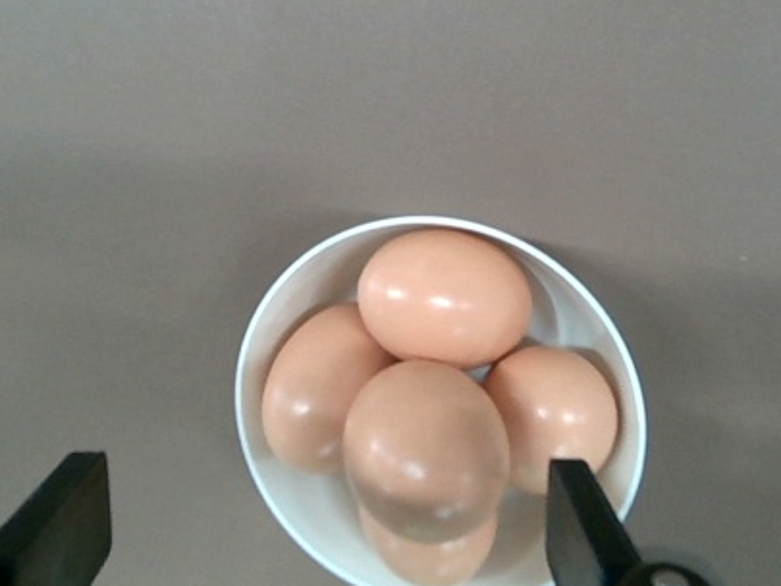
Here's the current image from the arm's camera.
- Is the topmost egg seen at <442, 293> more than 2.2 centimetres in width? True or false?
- true
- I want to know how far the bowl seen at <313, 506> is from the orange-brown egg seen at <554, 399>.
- about 8.5 centimetres
